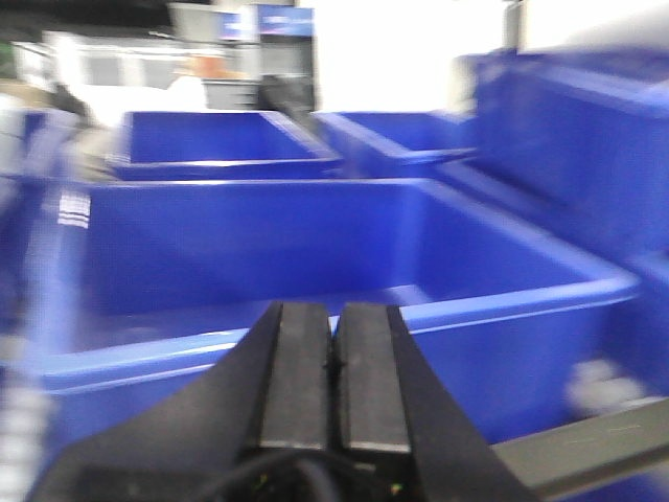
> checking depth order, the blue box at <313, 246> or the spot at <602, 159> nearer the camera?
spot at <602, 159>
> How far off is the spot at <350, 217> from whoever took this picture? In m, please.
0.698
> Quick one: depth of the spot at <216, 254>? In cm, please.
65.0
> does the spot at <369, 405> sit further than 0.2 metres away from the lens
No
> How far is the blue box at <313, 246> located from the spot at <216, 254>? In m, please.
0.127
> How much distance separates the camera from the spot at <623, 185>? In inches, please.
20.9
